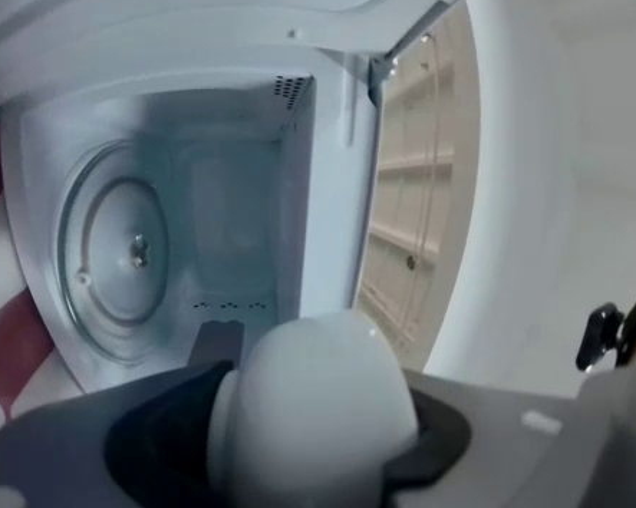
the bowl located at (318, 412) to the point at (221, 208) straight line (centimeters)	33
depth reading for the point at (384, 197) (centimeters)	403
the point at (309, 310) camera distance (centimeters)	13
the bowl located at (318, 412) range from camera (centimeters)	7
